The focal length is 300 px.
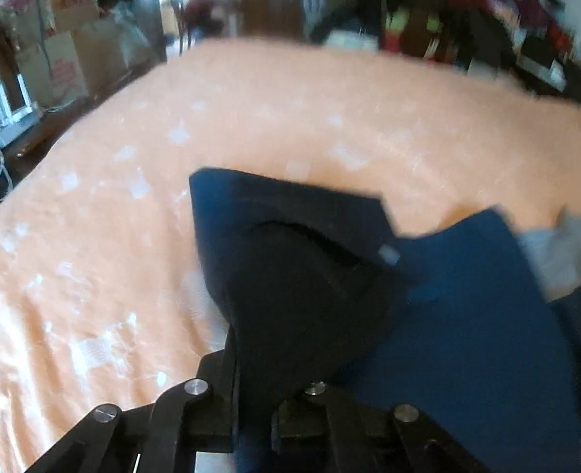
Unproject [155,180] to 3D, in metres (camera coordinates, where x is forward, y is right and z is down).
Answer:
(0.215, -0.104, -0.045)

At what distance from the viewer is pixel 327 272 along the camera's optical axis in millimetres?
134

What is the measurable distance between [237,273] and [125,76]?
5.106 ft

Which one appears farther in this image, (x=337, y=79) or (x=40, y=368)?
(x=337, y=79)

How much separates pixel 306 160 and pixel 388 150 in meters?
0.10

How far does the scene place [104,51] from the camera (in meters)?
0.98

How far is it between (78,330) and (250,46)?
83.5 cm

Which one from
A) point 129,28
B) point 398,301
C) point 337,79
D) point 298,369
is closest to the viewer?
point 298,369

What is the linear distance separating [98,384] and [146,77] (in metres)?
0.57

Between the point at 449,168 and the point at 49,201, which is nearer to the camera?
the point at 49,201

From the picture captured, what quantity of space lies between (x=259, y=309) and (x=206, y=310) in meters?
0.04

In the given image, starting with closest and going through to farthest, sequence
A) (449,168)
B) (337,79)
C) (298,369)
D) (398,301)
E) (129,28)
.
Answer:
(298,369)
(398,301)
(449,168)
(337,79)
(129,28)

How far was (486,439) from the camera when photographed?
0.321ft

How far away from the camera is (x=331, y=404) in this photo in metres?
0.07

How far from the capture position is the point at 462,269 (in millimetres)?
177

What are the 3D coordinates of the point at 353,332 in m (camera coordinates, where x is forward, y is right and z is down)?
(0.119, 0.027, 0.039)

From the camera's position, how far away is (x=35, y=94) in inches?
29.57

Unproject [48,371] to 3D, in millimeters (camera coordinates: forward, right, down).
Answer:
(101, -118, 65)

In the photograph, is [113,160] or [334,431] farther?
[113,160]

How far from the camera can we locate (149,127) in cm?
28.8

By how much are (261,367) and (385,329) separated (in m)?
0.07

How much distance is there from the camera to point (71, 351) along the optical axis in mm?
111

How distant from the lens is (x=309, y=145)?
27.4 centimetres
